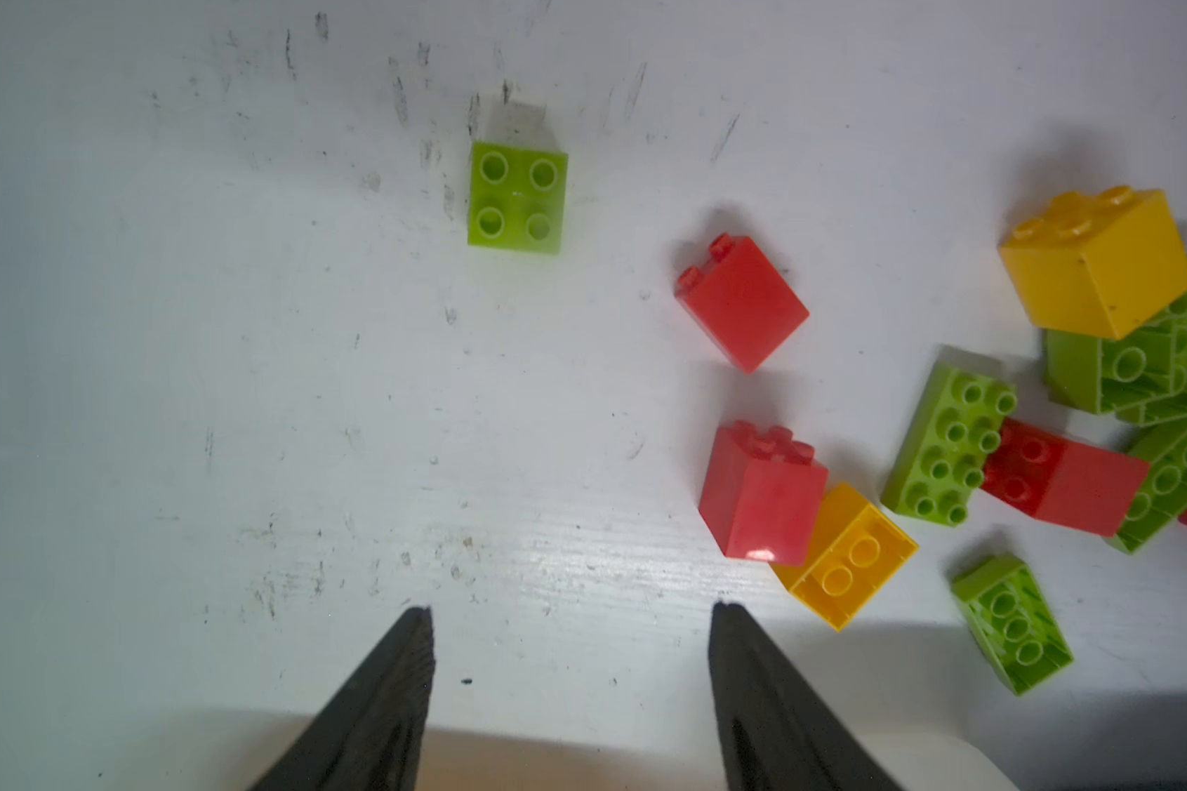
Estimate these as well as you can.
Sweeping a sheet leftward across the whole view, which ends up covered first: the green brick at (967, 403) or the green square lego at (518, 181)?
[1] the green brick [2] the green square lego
[1] the green brick
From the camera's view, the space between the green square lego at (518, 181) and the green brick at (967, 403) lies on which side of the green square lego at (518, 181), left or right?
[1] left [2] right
[2] right
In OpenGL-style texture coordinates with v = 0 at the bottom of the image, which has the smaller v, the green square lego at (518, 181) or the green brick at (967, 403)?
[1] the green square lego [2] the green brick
[2] the green brick
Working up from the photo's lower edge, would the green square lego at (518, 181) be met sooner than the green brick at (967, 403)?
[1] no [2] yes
[1] no
